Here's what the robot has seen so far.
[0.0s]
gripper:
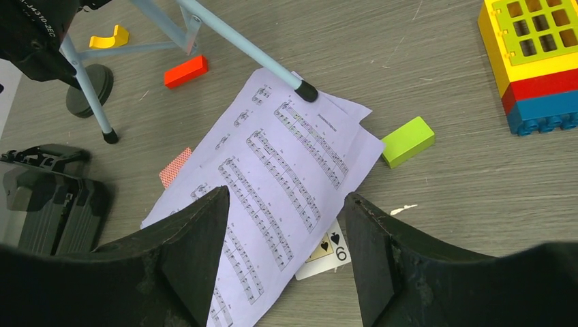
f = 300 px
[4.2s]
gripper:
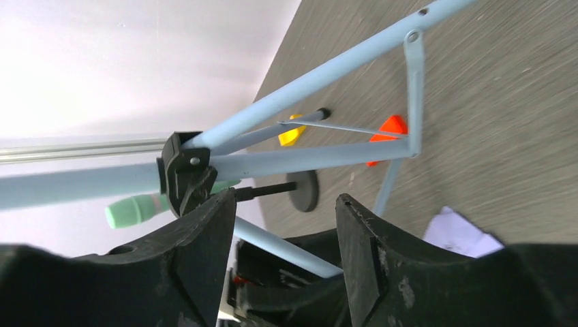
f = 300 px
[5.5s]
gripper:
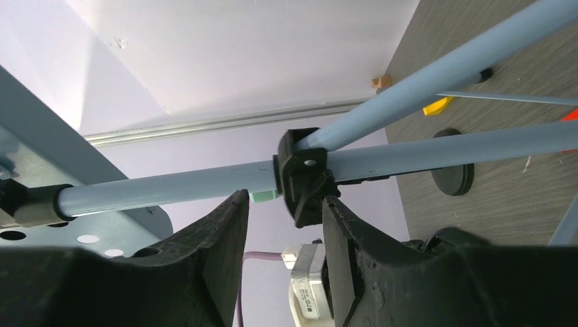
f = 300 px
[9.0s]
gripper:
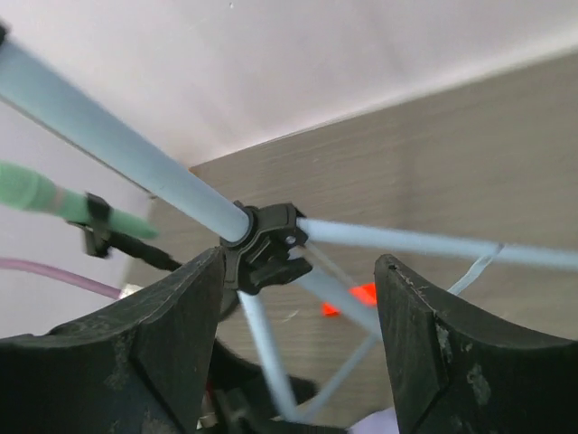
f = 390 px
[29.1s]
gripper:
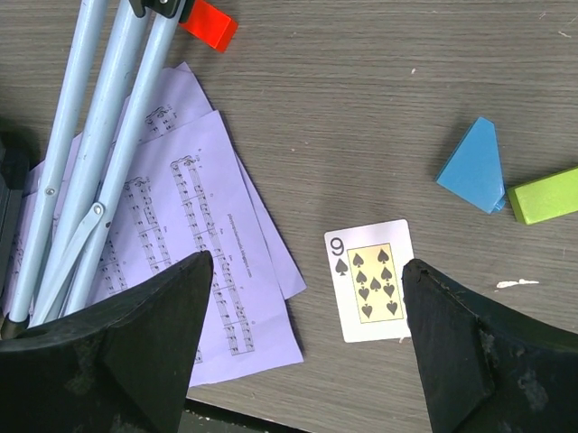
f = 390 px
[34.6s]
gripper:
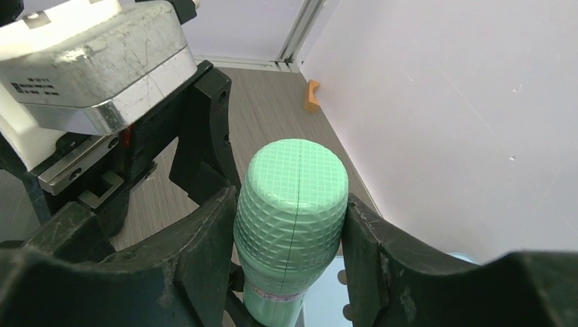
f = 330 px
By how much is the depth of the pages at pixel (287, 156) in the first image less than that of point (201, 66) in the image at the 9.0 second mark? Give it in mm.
296 millimetres
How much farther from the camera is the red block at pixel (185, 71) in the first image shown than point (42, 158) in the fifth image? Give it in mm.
82 millimetres
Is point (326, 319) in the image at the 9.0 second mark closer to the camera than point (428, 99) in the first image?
no
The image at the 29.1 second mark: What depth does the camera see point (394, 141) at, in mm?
277 millimetres
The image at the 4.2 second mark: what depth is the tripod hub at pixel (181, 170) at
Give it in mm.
181 millimetres
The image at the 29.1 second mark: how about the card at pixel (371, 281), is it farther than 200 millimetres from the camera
yes
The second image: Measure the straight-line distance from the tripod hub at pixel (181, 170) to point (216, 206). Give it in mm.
76 millimetres
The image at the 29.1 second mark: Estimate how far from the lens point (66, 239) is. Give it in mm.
309 millimetres
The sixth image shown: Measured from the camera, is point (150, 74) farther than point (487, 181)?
no
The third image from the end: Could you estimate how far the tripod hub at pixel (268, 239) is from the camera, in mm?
224 millimetres
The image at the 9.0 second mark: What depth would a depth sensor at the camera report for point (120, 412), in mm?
68 millimetres
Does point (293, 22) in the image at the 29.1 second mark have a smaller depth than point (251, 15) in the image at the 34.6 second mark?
yes
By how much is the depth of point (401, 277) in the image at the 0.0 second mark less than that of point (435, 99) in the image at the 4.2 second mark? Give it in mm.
235 millimetres
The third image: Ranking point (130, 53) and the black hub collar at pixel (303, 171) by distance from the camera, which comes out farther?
point (130, 53)
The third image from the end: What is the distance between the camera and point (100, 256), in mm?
458 millimetres
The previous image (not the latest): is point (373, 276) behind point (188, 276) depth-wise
yes
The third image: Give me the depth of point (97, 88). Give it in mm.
684 millimetres
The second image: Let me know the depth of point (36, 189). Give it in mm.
163 millimetres
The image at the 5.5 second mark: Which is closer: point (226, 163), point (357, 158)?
point (357, 158)
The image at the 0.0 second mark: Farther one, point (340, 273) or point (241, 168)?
point (241, 168)
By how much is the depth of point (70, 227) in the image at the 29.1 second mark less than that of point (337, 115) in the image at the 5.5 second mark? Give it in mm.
595 millimetres
